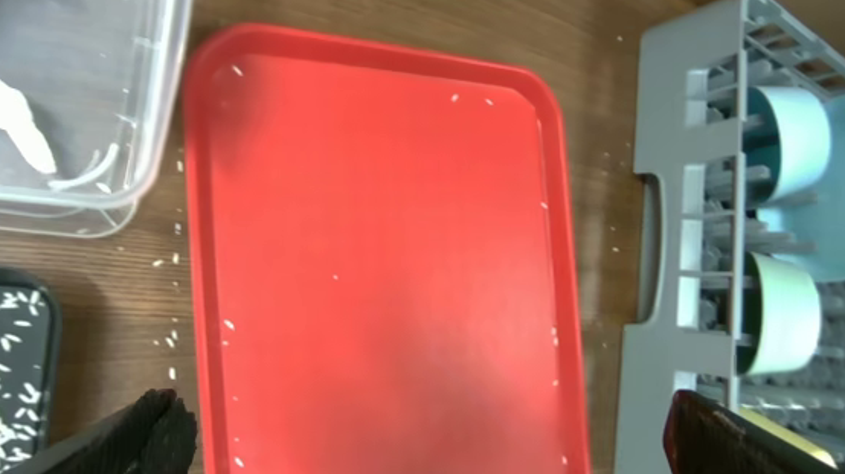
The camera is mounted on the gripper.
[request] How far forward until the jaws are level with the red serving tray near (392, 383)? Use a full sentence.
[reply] The along-axis distance from the fingertips to the red serving tray near (392, 383) works out to 19.8 centimetres.
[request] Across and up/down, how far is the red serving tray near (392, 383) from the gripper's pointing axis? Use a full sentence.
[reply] The sideways and vertical offset from the gripper's axis to the red serving tray near (392, 383) is 2.5 centimetres left and 17.1 centimetres down.
